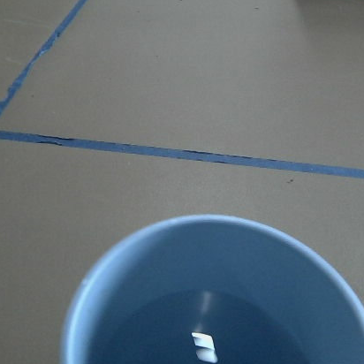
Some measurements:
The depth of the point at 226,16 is 0.514m.
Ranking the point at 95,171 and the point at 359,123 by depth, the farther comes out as the point at 359,123.
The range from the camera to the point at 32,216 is 0.263m.
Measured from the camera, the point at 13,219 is 0.261m away.
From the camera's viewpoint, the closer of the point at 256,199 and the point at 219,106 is the point at 256,199.
